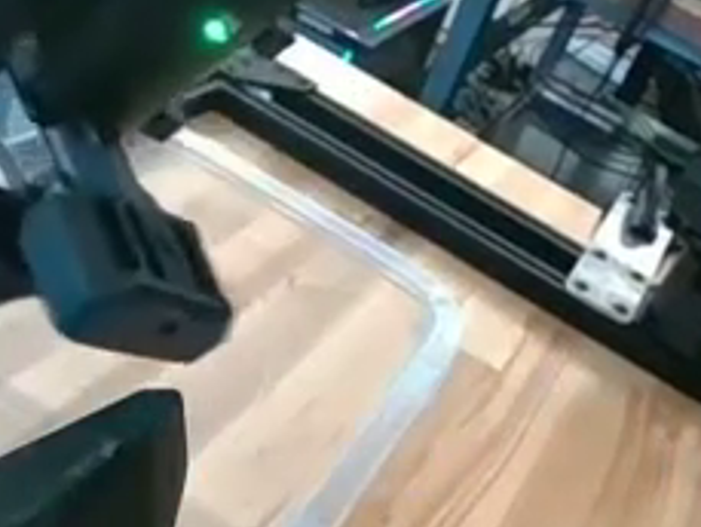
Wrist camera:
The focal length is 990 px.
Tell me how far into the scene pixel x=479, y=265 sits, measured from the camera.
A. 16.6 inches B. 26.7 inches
B.
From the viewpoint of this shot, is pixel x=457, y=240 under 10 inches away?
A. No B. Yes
A.
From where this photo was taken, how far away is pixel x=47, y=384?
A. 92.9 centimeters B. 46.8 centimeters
B.
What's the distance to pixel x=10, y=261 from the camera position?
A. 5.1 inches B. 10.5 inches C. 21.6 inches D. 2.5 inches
B.
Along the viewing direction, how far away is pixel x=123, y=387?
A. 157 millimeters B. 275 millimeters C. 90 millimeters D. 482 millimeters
D.
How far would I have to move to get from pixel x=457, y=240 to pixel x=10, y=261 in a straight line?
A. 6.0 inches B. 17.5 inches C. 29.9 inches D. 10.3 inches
B.
